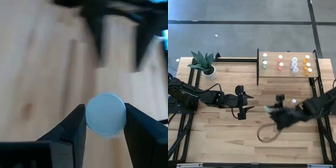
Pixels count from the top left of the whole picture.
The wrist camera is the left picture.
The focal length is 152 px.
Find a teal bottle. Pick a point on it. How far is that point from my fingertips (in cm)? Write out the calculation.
Where the fingertips would meet: at (105, 110), depth ~ 10.9 cm
Teal bottle: at (106, 114), depth ~ 9.3 cm
Forward = object depth - fingertip depth = 9.3 - 10.9 = -1.6 cm
Right of the fingertips ~ -0.1 cm
Down from the fingertips ~ 0.0 cm
Total distance = sqrt(forward**2 + right**2 + down**2) = sqrt((-1.6)**2 + (-0.1)**2 + 0.0**2) = 1.6 cm
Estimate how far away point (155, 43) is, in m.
0.637
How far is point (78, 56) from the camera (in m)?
0.406
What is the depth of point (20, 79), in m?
0.306
